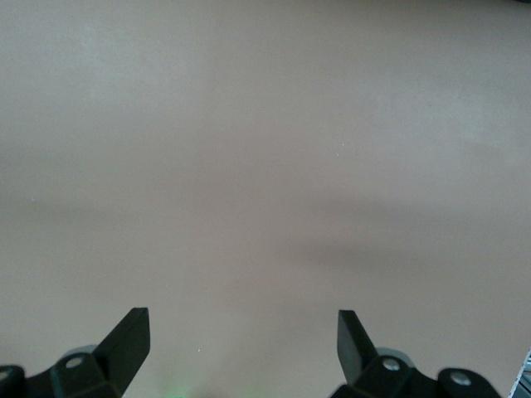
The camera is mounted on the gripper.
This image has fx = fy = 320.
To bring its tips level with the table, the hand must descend 41 cm.
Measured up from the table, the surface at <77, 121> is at 0 cm.
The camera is 56 cm above the table.
